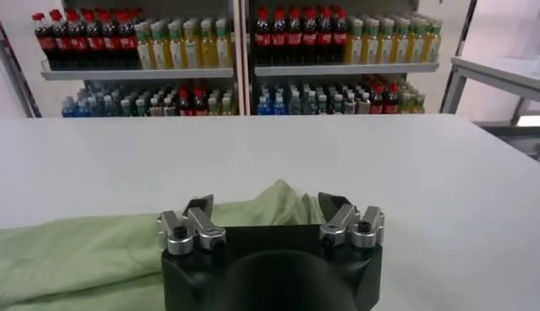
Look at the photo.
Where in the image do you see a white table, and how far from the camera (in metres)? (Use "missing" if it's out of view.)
405,160, 0.40 metres
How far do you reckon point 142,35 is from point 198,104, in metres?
0.38
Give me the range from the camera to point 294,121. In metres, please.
0.51
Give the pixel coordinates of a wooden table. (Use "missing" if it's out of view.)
missing
